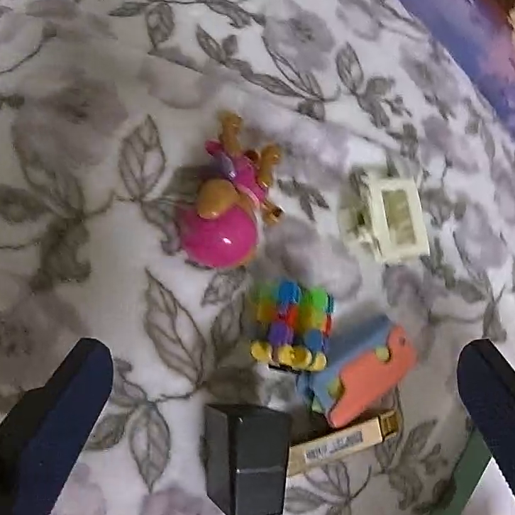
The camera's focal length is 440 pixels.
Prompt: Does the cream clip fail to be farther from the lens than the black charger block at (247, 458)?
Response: No

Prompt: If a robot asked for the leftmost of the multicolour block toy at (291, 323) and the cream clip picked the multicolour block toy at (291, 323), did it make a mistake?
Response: No

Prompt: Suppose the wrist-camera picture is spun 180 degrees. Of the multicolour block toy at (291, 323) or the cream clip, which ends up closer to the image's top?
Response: The multicolour block toy

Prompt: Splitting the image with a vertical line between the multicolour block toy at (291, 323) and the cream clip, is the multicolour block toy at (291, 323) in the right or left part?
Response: Left

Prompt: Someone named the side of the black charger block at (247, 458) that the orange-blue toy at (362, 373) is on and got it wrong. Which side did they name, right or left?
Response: Left

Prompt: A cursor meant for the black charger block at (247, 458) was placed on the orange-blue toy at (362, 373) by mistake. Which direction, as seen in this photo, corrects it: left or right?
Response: Left

